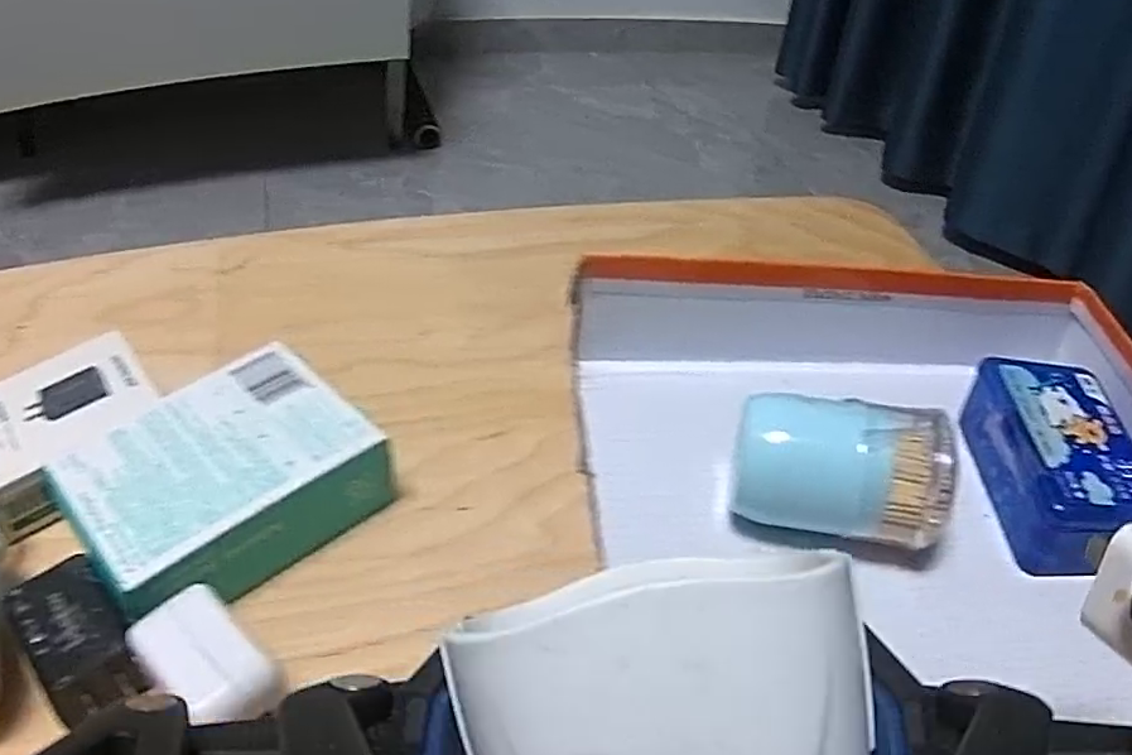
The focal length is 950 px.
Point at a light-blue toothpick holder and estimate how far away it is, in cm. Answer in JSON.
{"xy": [842, 481], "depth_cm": 29.9}
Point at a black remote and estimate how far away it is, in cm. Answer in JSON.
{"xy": [66, 639], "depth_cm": 22.7}
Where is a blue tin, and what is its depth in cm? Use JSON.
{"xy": [1063, 469], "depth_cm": 32.2}
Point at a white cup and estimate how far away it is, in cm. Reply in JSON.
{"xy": [672, 727], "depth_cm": 10.3}
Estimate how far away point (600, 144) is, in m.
1.412
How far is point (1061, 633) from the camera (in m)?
0.308
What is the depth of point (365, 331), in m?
0.384
